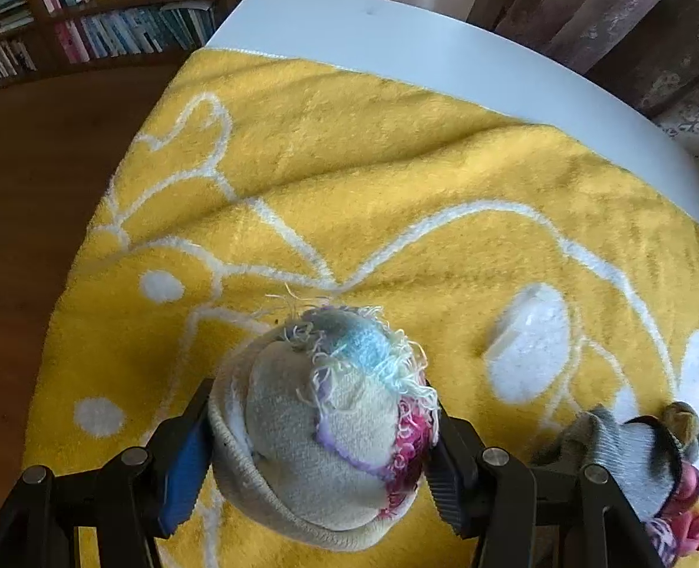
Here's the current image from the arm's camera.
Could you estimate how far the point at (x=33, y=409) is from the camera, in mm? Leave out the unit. 119
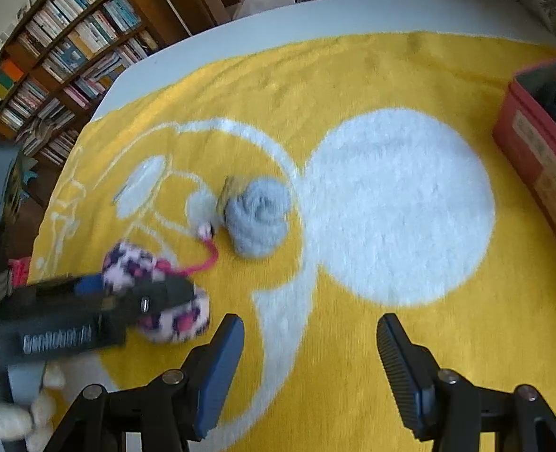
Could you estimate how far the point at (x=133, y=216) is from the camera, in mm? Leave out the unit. 261
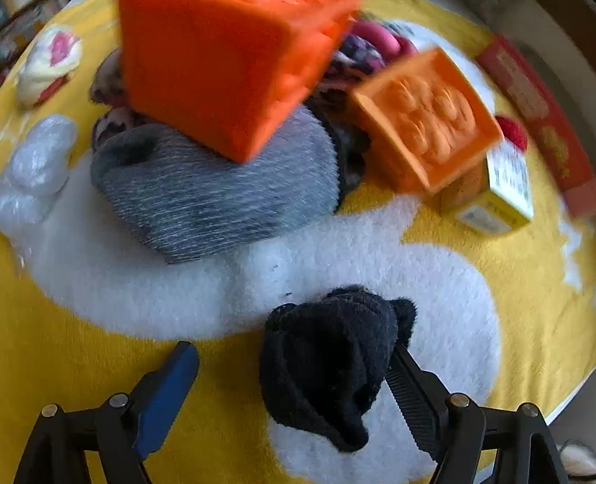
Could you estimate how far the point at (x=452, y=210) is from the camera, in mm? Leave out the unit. 135
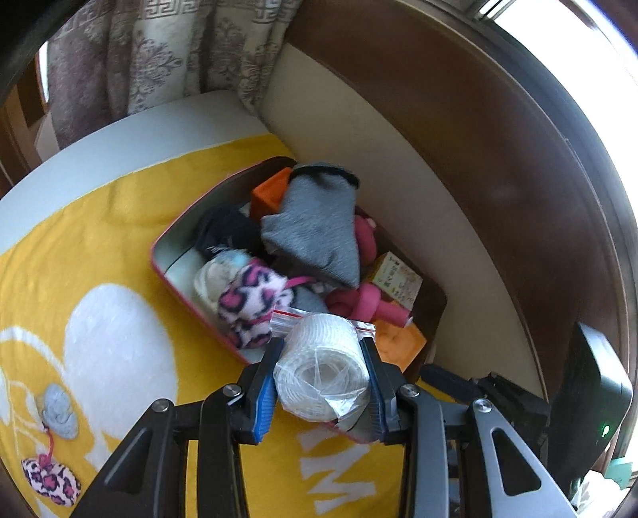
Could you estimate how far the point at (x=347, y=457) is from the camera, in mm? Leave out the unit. 200
